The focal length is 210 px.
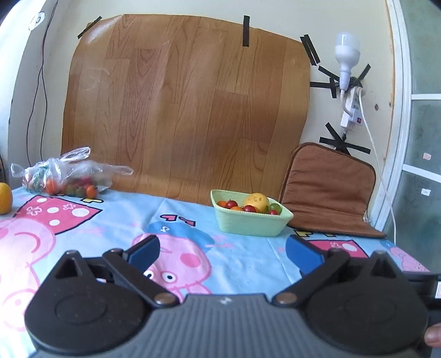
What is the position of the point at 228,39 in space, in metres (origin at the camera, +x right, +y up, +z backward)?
(0.006, 0.427, -0.470)

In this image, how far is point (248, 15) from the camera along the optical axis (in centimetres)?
46.0

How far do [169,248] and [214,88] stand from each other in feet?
1.370

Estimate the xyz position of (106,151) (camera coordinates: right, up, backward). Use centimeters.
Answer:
(-36.2, 11.6, -54.4)

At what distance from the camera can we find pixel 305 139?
580 mm

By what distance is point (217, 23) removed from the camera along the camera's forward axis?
1.487 ft

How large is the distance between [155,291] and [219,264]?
0.244m

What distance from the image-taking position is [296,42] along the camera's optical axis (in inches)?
19.28

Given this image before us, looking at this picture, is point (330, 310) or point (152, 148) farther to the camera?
point (152, 148)

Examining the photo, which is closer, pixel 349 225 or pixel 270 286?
pixel 270 286

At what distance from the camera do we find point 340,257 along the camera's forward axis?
0.276 feet

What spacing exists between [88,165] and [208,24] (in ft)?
1.677

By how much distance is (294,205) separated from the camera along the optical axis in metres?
0.611

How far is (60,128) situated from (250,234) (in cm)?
68.1

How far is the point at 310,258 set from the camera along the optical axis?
104 mm

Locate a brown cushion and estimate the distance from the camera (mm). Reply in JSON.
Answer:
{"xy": [328, 189], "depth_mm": 606}

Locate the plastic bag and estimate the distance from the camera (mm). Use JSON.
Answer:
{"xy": [66, 173], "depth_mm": 387}

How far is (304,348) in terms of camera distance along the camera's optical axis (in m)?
0.037

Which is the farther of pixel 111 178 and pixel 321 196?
pixel 321 196

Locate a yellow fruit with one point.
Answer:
(5, 198)
